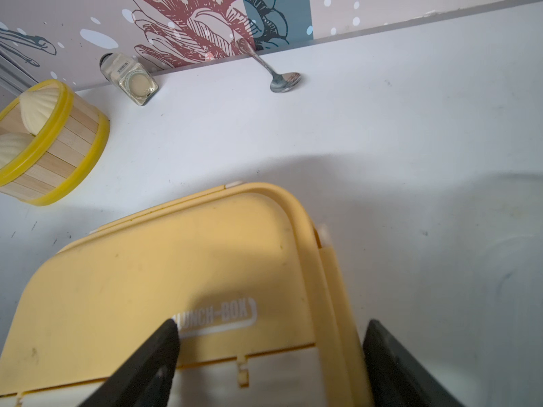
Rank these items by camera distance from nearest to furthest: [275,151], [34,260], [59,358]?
[59,358], [275,151], [34,260]

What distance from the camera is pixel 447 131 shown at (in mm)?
190

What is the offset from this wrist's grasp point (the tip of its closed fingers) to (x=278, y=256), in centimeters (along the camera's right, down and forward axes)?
(0.4, -2.8, 0.5)

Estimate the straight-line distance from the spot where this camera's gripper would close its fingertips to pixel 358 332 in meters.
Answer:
0.089

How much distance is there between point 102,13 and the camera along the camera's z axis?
1.168 feet

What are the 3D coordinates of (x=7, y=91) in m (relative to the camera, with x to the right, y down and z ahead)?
(-0.575, -0.226, 0.487)

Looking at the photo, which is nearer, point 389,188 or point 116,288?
point 116,288

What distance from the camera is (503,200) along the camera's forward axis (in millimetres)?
159

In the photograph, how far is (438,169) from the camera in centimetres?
18.0

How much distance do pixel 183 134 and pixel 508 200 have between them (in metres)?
0.317

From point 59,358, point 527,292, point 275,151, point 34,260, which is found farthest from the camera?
point 34,260

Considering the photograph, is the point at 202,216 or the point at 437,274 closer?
the point at 202,216

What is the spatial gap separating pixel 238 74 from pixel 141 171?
6.89 inches

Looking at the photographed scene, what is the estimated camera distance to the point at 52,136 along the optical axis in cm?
27.8

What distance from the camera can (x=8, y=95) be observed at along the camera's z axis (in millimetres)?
490

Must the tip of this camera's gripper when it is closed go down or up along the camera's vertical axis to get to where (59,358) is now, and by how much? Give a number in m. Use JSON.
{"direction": "down", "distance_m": 0.023}

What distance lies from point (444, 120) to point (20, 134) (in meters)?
0.497

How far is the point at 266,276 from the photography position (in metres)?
0.099

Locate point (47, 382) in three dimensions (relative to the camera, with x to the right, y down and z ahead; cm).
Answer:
(-11.2, 8.3, 11.3)

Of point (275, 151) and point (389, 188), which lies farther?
point (275, 151)

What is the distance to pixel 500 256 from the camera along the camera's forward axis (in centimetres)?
14.8

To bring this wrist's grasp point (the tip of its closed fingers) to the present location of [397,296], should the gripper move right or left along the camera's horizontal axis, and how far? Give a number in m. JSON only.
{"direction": "right", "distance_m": 0.086}

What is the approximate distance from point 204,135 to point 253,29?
17.5 cm

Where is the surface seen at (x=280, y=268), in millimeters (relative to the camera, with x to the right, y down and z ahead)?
(4, 26, 99)

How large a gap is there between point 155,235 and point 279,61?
0.853 ft

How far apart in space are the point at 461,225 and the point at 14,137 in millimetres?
498

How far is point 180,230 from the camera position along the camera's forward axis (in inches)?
4.77
